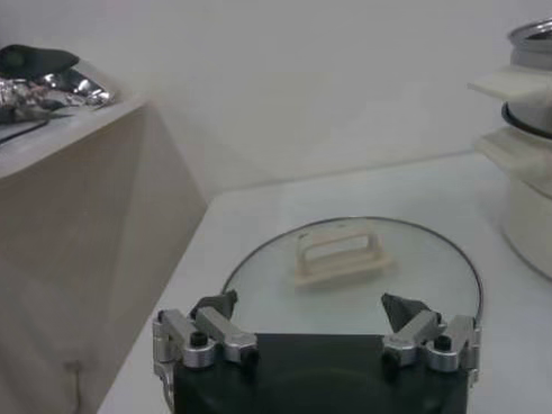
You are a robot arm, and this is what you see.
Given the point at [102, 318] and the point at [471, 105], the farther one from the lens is the point at [102, 318].
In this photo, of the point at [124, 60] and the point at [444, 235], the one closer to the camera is the point at [444, 235].
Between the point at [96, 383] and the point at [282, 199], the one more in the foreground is the point at [282, 199].
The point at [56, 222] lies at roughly 0.804 metres from the camera.
